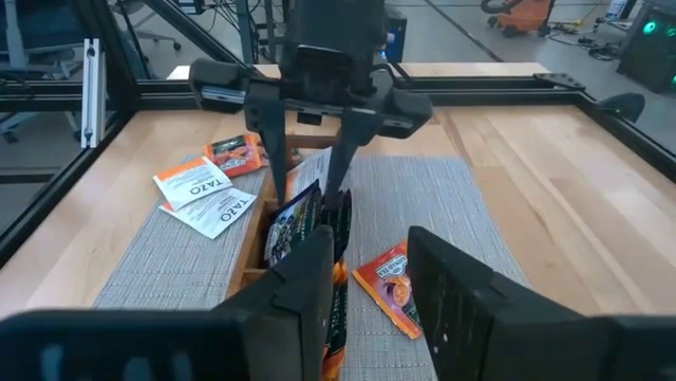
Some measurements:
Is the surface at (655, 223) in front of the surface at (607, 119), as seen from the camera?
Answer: yep
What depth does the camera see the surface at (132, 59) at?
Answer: 0.532 m
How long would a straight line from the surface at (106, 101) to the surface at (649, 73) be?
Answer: 3.713 m
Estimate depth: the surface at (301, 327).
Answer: 0.062 m
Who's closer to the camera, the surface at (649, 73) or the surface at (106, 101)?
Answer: the surface at (106, 101)
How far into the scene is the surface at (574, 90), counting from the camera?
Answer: 0.564 m
